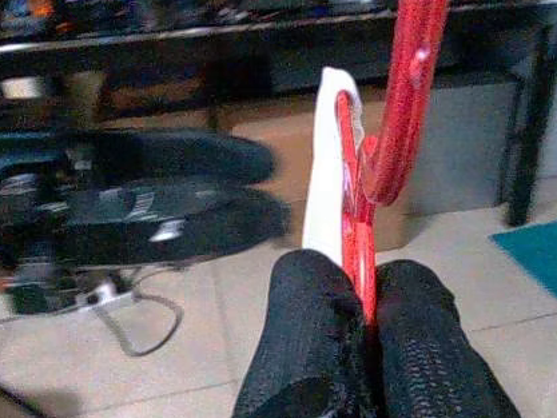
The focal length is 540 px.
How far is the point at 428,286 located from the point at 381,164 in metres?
0.02

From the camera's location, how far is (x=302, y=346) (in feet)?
0.22

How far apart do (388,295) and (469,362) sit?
0.02 meters

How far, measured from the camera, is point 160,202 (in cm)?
17.2

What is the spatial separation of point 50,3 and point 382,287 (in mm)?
1243

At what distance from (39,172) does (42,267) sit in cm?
3.0

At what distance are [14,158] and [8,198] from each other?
0.01m

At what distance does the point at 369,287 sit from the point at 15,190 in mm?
130

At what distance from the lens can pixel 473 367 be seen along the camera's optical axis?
0.208 ft

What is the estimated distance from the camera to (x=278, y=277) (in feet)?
0.31

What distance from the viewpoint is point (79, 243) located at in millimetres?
171

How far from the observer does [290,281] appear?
0.284 feet

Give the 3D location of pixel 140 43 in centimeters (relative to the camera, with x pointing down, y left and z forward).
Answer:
(-32.9, 27.2, 110.7)

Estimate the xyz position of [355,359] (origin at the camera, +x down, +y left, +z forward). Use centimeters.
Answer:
(1.9, -1.0, 6.6)

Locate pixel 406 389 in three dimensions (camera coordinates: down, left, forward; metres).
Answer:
(0.021, -0.015, 0.061)

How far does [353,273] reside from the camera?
0.09 m

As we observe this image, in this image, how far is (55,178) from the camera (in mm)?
173

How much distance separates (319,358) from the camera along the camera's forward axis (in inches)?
2.53
